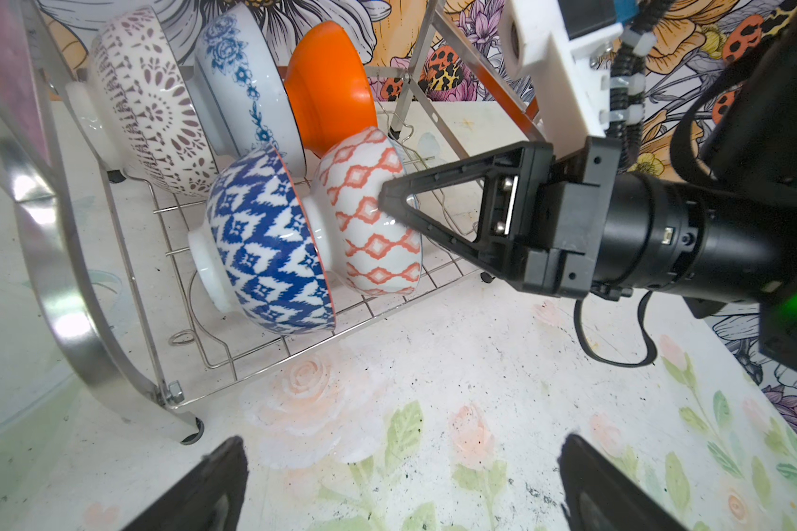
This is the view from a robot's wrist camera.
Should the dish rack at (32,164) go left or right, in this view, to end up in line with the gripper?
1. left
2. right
2. right

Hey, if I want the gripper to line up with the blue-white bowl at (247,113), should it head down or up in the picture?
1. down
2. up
2. up

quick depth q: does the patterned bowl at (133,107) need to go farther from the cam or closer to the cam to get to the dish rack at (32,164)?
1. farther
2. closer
2. closer

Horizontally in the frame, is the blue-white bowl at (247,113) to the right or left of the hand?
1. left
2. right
1. left

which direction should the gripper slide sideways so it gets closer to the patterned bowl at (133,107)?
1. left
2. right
1. left

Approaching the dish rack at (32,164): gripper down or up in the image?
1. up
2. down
1. up

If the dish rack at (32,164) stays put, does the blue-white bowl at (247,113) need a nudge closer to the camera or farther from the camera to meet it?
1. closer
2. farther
1. closer

